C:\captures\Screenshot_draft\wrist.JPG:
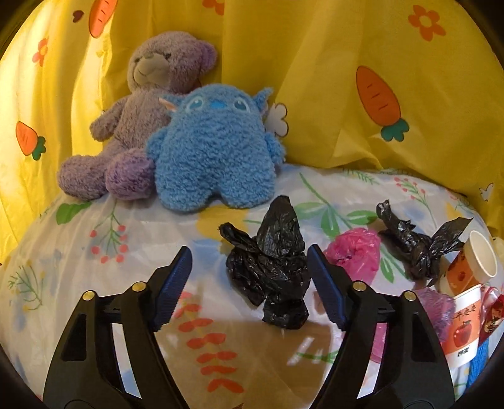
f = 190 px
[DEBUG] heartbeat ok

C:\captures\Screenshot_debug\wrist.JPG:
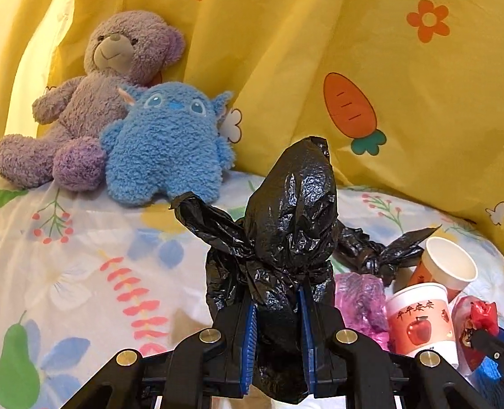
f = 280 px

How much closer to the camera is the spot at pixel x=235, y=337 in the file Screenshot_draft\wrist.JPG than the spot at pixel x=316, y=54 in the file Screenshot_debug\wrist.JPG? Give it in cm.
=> 18 centimeters
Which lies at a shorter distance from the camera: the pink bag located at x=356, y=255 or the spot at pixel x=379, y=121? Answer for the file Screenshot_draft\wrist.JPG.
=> The pink bag located at x=356, y=255
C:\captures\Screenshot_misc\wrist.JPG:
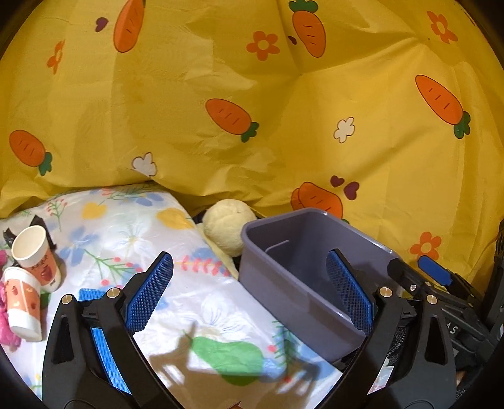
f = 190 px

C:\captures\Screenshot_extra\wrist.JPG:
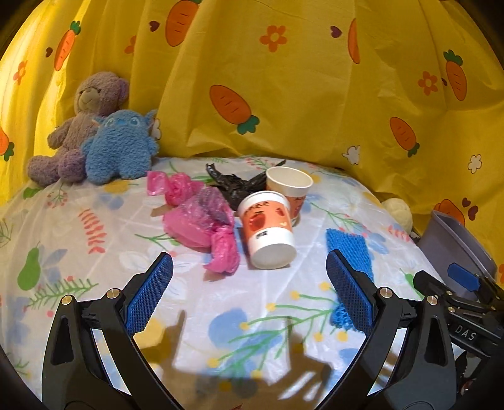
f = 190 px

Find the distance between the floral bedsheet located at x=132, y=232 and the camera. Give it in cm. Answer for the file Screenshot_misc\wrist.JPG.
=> 29 centimeters
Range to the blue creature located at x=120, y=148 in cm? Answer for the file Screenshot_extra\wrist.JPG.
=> 34 centimeters
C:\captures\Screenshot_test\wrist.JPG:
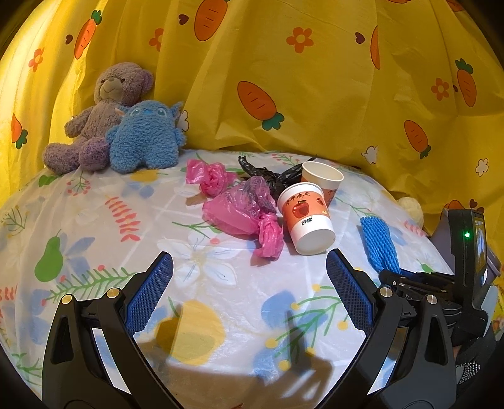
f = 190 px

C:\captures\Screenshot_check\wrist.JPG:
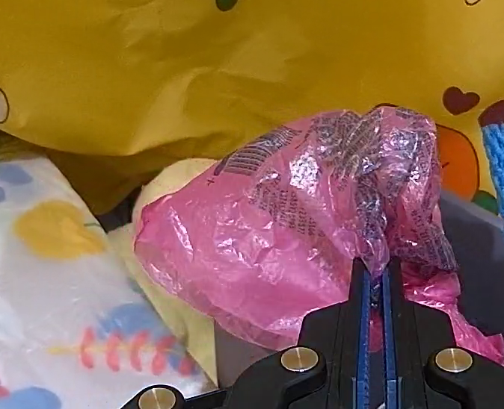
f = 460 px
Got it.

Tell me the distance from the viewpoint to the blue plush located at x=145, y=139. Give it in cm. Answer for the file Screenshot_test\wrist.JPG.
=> 36 centimeters
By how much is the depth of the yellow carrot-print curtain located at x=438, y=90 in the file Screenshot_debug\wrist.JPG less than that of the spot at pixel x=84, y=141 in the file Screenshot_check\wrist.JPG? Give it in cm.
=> 11 centimeters
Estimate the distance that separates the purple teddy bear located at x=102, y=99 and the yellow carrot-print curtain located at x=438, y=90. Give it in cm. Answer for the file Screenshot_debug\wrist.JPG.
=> 56 centimeters
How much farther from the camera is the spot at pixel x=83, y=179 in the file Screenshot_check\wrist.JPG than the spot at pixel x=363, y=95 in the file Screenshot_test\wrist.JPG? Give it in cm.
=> 14 centimeters
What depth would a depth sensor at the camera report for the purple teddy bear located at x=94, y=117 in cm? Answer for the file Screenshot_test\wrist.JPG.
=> 37 centimeters
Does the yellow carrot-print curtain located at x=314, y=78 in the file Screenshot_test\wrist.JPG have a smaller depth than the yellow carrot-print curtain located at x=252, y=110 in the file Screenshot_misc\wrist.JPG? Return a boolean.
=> True
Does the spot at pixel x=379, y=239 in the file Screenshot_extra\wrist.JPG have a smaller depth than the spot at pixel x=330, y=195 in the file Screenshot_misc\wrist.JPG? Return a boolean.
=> True
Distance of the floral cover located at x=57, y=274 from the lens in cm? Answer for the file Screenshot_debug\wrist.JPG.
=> 22 centimeters
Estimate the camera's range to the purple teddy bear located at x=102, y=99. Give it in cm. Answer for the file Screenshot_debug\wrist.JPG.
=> 40 centimeters
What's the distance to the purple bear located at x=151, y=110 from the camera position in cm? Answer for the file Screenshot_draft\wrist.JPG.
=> 29 centimeters
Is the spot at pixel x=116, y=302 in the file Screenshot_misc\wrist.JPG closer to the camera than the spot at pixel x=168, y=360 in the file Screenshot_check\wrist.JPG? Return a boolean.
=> True
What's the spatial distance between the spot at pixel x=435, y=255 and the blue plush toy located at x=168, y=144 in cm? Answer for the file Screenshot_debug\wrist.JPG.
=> 35 centimeters
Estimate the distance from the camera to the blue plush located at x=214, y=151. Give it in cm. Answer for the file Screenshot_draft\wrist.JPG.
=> 23 centimeters
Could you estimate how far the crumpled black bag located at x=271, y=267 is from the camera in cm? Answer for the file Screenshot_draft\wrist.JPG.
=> 15 centimeters
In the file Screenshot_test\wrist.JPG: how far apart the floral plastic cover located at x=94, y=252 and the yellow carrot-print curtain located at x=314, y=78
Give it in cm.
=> 56 centimeters
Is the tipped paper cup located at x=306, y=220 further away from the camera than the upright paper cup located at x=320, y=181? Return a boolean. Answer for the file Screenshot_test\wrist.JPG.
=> False
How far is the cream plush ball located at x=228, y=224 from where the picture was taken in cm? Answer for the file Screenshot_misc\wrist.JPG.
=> 42 centimeters
